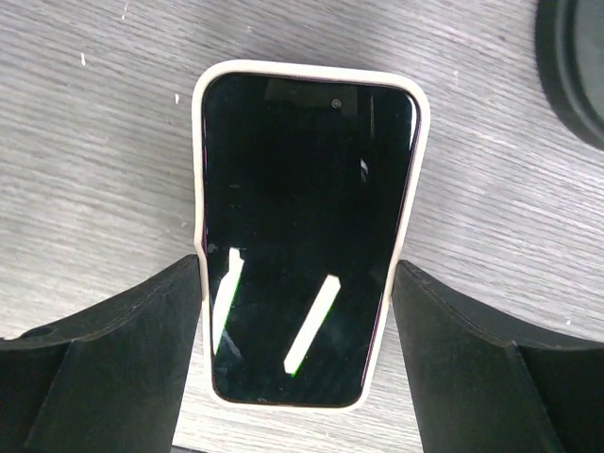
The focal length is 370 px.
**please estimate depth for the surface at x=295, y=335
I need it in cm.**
15.4

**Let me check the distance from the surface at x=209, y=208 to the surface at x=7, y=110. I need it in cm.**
8.5

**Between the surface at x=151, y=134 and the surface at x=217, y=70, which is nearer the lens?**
surface at x=217, y=70

